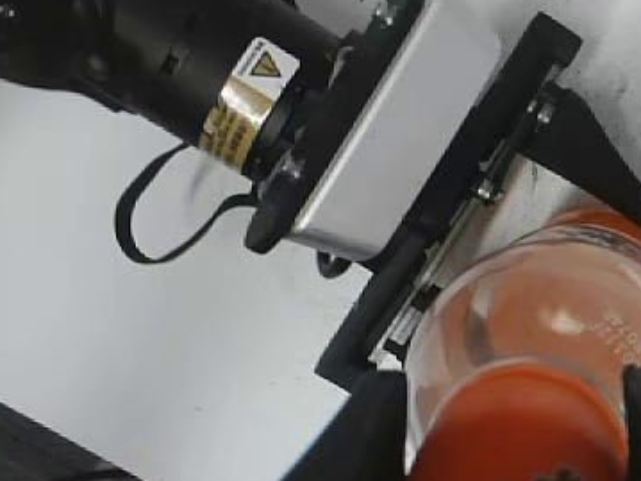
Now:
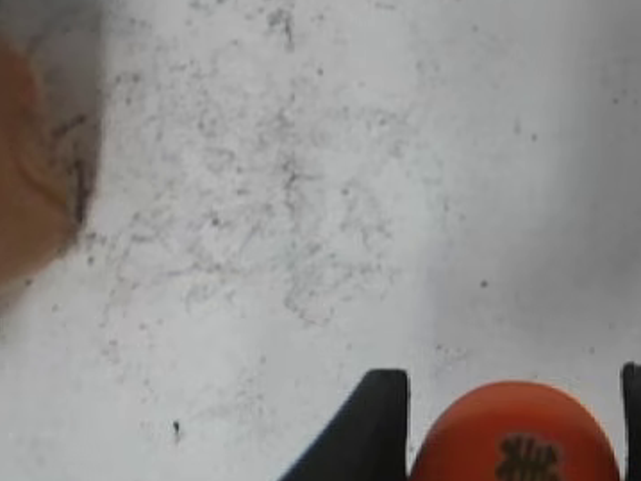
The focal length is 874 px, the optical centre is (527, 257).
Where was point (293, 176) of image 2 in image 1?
out of view
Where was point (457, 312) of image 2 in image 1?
out of view
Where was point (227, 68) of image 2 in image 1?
out of view
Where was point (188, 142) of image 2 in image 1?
out of view
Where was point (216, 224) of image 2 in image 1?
out of view
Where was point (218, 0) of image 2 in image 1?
out of view
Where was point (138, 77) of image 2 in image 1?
out of view
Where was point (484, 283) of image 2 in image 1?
out of view
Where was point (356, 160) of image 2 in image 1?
out of view
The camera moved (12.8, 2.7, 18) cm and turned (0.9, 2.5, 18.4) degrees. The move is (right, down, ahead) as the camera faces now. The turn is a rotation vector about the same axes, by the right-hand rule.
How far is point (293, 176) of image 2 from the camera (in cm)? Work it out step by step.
Same point in image 1: out of view, so can't triangulate
Depth by eye ≈ 16.3 cm
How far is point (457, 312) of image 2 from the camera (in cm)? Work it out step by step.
Same point in image 1: out of view, so can't triangulate
Depth by eye ≈ 16.4 cm
